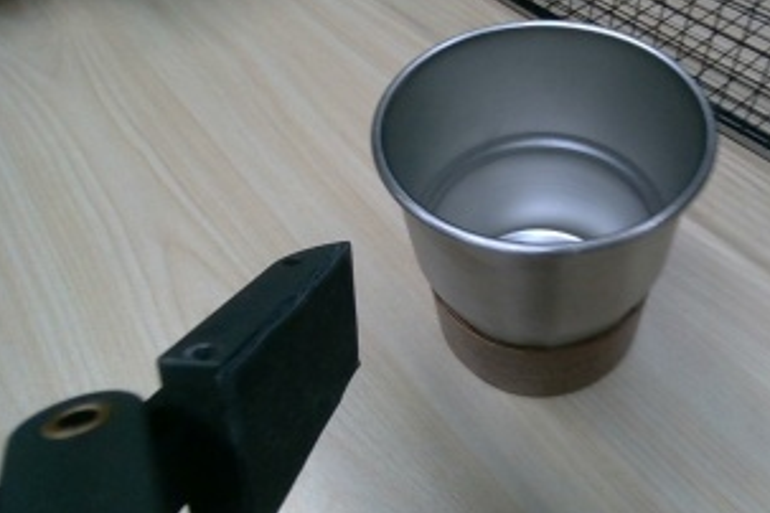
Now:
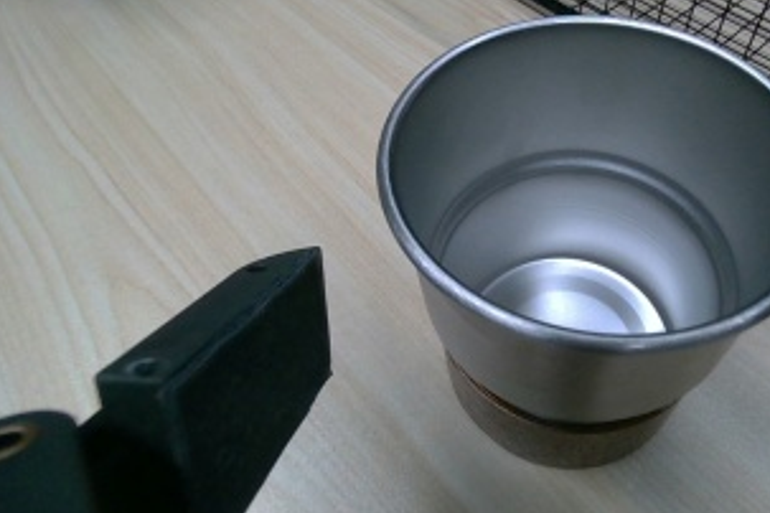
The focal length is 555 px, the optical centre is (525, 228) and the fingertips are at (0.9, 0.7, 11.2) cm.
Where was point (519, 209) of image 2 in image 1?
[500, 184]
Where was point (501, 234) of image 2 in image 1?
[487, 207]
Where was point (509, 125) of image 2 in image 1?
[485, 111]
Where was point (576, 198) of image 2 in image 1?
[546, 174]
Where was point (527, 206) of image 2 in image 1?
[507, 182]
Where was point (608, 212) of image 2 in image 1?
[570, 184]
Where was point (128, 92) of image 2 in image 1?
[178, 93]
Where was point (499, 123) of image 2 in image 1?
[477, 109]
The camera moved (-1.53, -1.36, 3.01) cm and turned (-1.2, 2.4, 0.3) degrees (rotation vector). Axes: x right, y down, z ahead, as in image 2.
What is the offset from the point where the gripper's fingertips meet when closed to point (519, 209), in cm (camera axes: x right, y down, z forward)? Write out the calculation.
Match in image 1: (500, 184)
Lens distortion: small
Without the rotation = (500, 184) rotated by (1.2, -2.4, -0.3) degrees = (476, 172)
Parallax in x = 476 - 519 = -43 px
Pixels from centre = 476 - 525 = -49 px
Depth = (focal length · move right - pixels from centre · move ahead) / parallax = (555 · (-1.53) - (-49) · 3.01) / (-43) = (-849.15 - (-147.49)) / (-43) = -701.66 / (-43) = 16.3 cm
Right of the camera = (x - centre x) · depth / focal length = (519 - 525) · 16.3 / 555 = -0.2 cm
Down from the camera = (y - centre y) · depth / focal length = (209 - 228) · 16.3 / 555 = -0.6 cm
Offset = (right, down, depth) - fingertips = (-0.2, -0.6, 16.3) - (0.9, 0.7, 11.2) = (-1.1, -1.3, 5.1) cm
Between the fingers? no
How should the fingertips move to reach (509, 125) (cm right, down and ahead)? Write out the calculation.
Match in image 1: (485, 111)
Lens distortion: small
Without the rotation = (485, 111) rotated by (1.2, -2.4, -0.3) degrees = (461, 99)
Parallax in x = 461 - 509 = -48 px
Pixels from centre = 461 - 525 = -64 px
Depth = (focal length · move right - pixels from centre · move ahead) / parallax = (555 · (-1.53) - (-64) · 3.01) / (-48) = (-849.15 - (-192.64)) / (-48) = -656.51 / (-48) = 13.7 cm
Right of the camera = (x - centre x) · depth / focal length = (509 - 525) · 13.7 / 555 = -0.4 cm
Down from the camera = (y - centre y) · depth / focal length = (125 - 228) · 13.7 / 555 = -2.5 cm
Offset = (right, down, depth) - fingertips = (-0.4, -2.5, 13.7) - (0.9, 0.7, 11.2) = (-1.3, -3.2, 2.5) cm
Between the fingers? no
